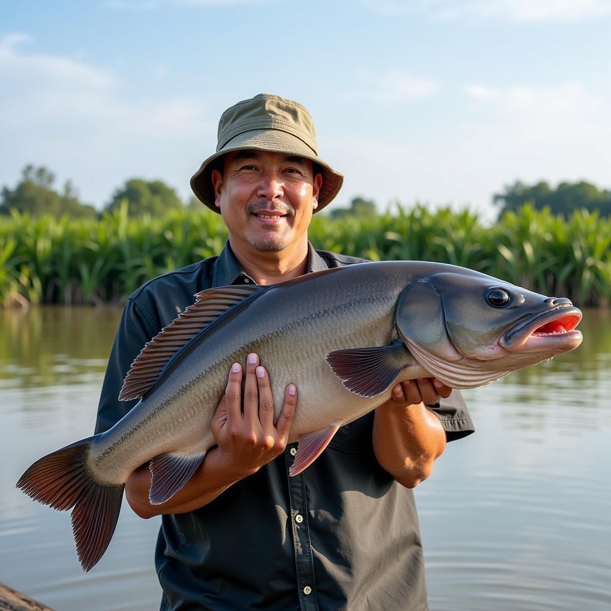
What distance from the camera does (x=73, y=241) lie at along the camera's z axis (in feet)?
60.3

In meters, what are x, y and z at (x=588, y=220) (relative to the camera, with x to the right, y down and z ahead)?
(5.50, -1.66, 16.05)

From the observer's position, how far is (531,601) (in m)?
3.79

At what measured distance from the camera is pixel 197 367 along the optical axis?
238 cm

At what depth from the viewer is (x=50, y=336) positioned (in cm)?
1193

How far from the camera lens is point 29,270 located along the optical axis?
18000 millimetres

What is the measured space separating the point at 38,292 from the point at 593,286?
11507 mm

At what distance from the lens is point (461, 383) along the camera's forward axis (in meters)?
2.21

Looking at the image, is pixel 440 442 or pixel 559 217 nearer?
pixel 440 442

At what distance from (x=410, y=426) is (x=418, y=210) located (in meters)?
14.2

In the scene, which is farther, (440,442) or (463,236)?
(463,236)

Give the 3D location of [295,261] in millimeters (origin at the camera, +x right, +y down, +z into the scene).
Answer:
(-38, -158, 2967)

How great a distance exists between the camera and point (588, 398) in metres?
7.47

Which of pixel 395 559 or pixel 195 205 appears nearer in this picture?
pixel 395 559

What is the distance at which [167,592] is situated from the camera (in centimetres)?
263

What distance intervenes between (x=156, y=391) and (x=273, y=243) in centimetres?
70

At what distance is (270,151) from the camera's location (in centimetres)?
279

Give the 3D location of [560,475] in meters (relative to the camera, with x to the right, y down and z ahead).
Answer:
(1.63, 1.09, 5.27)

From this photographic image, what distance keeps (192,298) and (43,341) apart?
29.9 ft

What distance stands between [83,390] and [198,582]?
5475mm

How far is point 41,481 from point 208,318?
2.27 feet

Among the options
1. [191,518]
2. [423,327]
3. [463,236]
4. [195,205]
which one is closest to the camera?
[423,327]

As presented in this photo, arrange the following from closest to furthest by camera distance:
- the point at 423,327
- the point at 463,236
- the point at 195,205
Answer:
the point at 423,327, the point at 463,236, the point at 195,205
